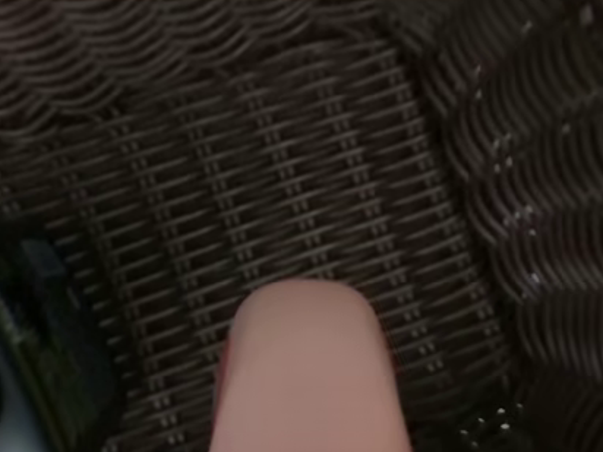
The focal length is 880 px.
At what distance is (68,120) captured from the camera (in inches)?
11.47

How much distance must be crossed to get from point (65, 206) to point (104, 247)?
1.8 cm

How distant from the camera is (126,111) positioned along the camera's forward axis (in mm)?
295

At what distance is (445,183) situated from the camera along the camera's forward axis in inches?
11.81

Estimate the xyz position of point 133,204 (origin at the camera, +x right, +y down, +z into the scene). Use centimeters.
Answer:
(-5.6, -0.7, 29.4)

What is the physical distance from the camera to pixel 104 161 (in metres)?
0.294

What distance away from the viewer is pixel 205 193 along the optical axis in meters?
0.296

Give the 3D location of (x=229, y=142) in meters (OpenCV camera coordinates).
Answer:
(-0.024, -0.028, 0.297)

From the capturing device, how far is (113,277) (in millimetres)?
292

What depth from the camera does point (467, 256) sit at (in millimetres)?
298

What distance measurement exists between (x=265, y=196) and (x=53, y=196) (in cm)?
7.0

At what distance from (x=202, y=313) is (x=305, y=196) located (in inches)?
2.04

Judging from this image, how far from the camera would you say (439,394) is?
29.3 centimetres

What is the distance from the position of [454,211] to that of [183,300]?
0.313 ft

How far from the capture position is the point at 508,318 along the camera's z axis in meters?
0.296

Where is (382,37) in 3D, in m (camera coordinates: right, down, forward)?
(0.027, -0.063, 0.301)
